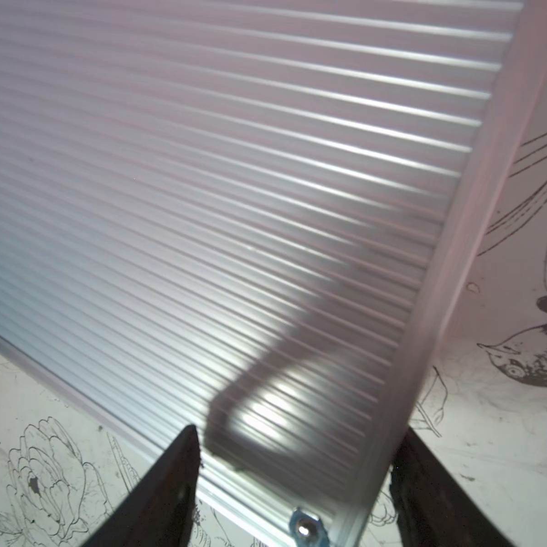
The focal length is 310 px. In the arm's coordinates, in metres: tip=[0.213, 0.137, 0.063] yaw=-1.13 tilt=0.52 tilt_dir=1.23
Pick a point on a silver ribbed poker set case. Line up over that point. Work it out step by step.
Silver ribbed poker set case: pixel (226, 175)
Spot straight below the gripper: (295, 443)
Gap right in the picture: about -0.018 m
Gap up in the picture: about 0.076 m
Picture right, in the arm's axes = (cos(yaw), sin(yaw)) = (cos(-1.13), sin(-1.13)) = (0.427, -0.904)
Picture up, in the arm's axes = (-sin(yaw), cos(yaw)) = (0.904, 0.427)
Move = gap right * picture right + gap up * picture up = -0.018 * (0.427, -0.904) + 0.076 * (0.904, 0.427) = (0.061, 0.049) m
New position = tip + move = (0.213, 0.137) + (0.061, 0.049) = (0.274, 0.186) m
Distance to move = sqrt(0.061^2 + 0.049^2) = 0.078 m
Already lined up (within 0.02 m)? 0.078 >= 0.02, so no
